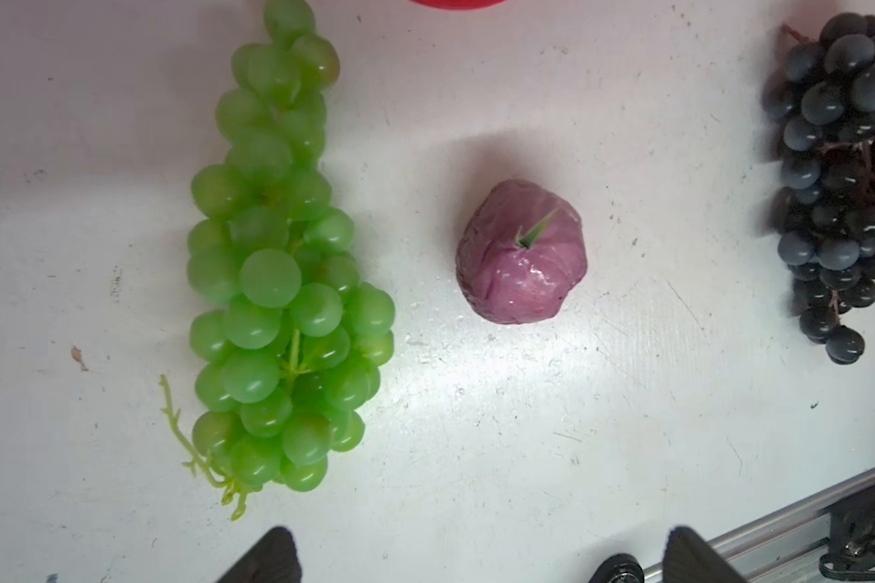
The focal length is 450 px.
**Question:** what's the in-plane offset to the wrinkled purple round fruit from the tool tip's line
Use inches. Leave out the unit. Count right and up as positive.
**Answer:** (0.7, 1.0)

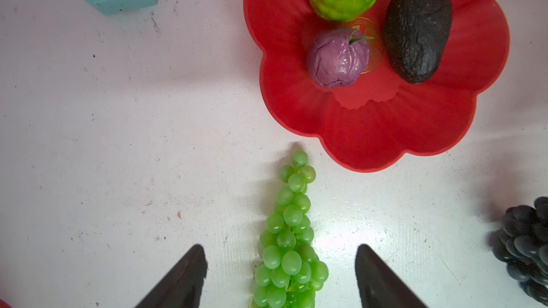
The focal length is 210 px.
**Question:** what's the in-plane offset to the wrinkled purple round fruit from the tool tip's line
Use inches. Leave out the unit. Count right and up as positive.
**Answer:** (2.1, 2.6)

